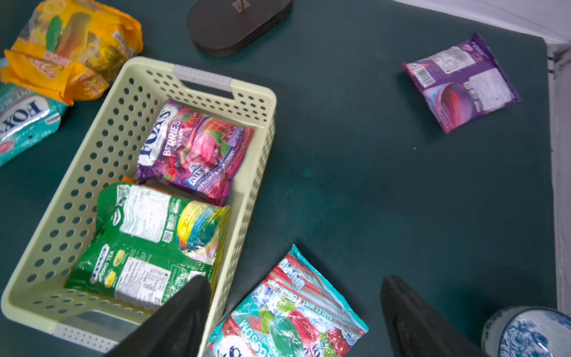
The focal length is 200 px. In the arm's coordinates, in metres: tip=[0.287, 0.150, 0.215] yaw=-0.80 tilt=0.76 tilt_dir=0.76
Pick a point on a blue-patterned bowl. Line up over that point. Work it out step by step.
Blue-patterned bowl: pixel (528, 334)
Going straight down, the gripper lands at: (291, 257)
Gap right in the picture ≈ 0.268 m
Gap up in the picture ≈ -0.072 m
Picture right, in the arm's axes = (cos(yaw), sin(yaw)) = (cos(-0.80), sin(-0.80)) = (0.697, -0.717)
Picture up, in the arm's axes = (-sin(yaw), cos(yaw)) = (0.717, 0.697)
Move = gap right * picture right + gap up * picture up = 0.268 * (0.697, -0.717) + (-0.072) * (0.717, 0.697) = (0.135, -0.242) m
Goal = tip + move = (0.287, 0.150) + (0.135, -0.242) = (0.422, -0.092) m
Length of the move = sqrt(0.135^2 + (-0.242)^2) = 0.277 m
Already lined up (within 0.02 m)? 0.277 >= 0.02, so no
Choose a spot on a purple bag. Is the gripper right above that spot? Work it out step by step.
Purple bag: pixel (460, 83)
Going straight down, the gripper lands at: (291, 257)
Gap right in the picture ≈ 0.288 m
Gap up in the picture ≈ 0.263 m
Picture right, in the arm's axes = (cos(yaw), sin(yaw)) = (cos(-0.80), sin(-0.80)) = (0.697, -0.717)
Picture up, in the arm's axes = (-sin(yaw), cos(yaw)) = (0.717, 0.697)
Move = gap right * picture right + gap up * picture up = 0.288 * (0.697, -0.717) + 0.263 * (0.717, 0.697) = (0.389, -0.023) m
Goal = tip + move = (0.287, 0.150) + (0.389, -0.023) = (0.676, 0.127) m
Length of the move = sqrt(0.389^2 + (-0.023)^2) = 0.390 m
Lined up (within 0.02 m)? 0.390 >= 0.02, so no
